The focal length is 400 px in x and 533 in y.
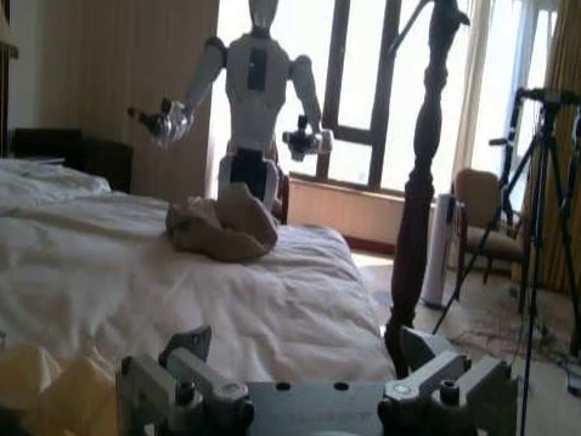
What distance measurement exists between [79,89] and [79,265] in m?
2.97

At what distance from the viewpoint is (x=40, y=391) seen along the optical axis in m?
0.43

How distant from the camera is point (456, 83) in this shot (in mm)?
4274

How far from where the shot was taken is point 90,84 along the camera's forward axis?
10.901ft

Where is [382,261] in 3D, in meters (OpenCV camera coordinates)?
(0.950, 0.338, 4.103)

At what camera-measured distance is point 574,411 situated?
202.9 cm

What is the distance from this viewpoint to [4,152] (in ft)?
8.26

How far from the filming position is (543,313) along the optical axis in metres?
3.39

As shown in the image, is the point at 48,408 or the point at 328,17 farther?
the point at 328,17

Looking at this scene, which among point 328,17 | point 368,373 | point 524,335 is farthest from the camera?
point 328,17

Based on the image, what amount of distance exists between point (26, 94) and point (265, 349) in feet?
9.28

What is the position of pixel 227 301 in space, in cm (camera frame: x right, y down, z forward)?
(-12.6, 12.7, 79.5)

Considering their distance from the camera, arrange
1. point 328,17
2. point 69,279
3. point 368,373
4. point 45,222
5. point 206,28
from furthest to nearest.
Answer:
point 328,17, point 206,28, point 45,222, point 69,279, point 368,373

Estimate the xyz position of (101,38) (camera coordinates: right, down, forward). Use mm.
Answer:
(-1616, -1154, 3304)

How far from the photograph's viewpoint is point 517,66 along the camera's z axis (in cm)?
421.5

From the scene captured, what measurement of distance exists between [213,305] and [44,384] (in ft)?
1.14

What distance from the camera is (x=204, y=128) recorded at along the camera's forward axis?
11.080 ft

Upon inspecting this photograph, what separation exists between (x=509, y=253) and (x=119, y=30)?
12.019 ft

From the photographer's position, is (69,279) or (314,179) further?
(314,179)

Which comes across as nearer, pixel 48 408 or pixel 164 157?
pixel 48 408

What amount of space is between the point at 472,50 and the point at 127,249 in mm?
4148

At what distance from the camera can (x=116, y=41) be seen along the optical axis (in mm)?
3315

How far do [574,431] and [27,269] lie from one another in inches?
87.79
